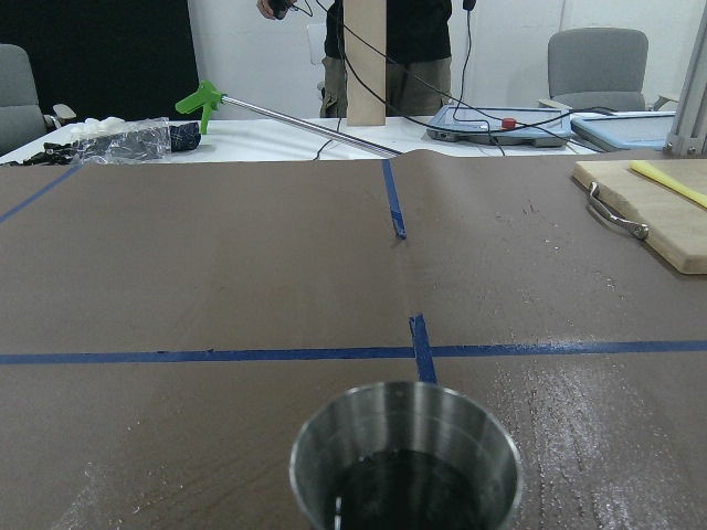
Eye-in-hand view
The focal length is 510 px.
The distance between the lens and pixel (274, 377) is 30.8cm.
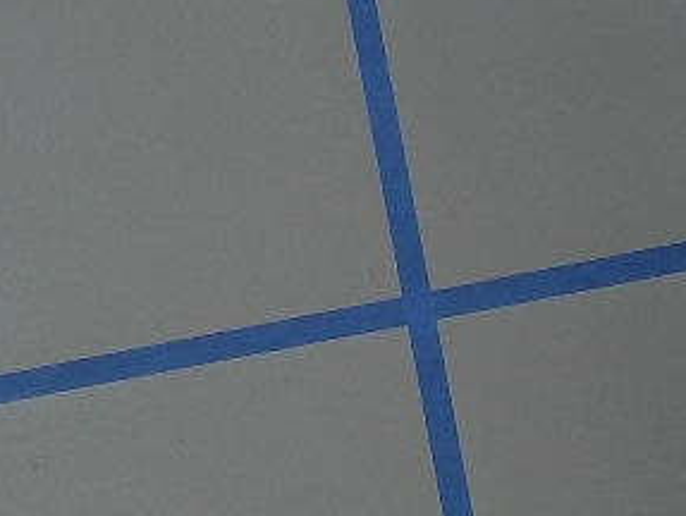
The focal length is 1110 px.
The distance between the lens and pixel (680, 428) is 36.4cm.
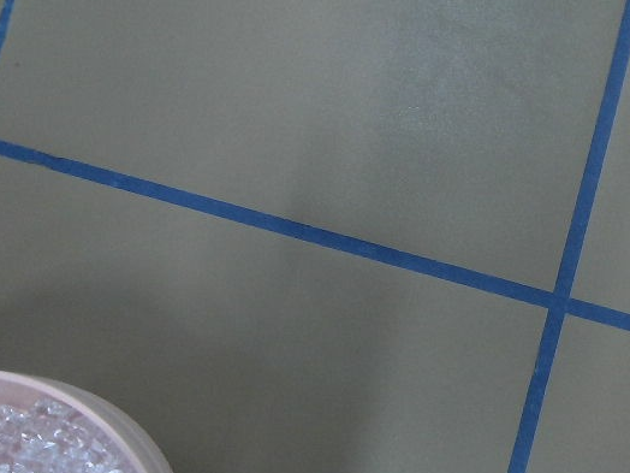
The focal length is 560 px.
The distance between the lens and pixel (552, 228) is 33.8cm.
